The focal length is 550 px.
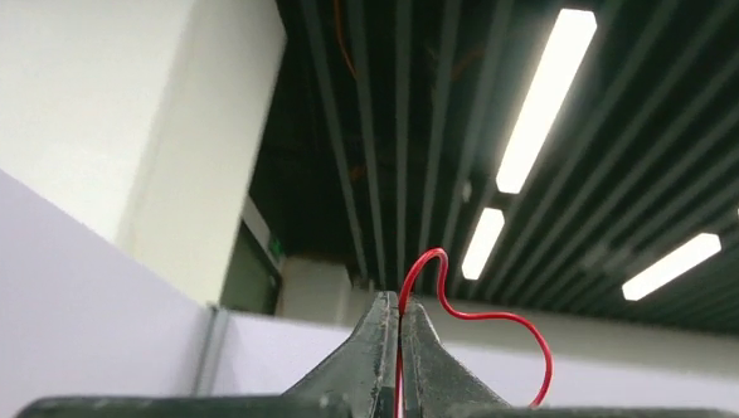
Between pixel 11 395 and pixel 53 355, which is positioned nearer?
pixel 11 395

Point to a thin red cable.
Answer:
[490, 314]

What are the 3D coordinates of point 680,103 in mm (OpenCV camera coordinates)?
(1234, -418, 2097)

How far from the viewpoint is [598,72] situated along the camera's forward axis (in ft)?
6.642

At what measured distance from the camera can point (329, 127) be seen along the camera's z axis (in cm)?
271.0

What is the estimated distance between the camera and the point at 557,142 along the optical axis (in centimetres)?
244.4

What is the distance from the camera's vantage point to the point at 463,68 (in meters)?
2.194

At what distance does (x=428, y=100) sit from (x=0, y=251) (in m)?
2.134

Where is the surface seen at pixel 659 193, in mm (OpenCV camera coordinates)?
(1439, -80, 2611)

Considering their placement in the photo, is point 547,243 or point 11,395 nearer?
point 11,395

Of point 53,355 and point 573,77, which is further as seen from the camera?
point 573,77

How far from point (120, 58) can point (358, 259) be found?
10.230ft

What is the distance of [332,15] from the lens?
203.7cm

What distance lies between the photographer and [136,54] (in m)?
1.089

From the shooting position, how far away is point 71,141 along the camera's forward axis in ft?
3.295

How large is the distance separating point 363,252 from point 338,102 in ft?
5.403

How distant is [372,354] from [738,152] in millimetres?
2662

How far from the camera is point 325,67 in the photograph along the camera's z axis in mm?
2276
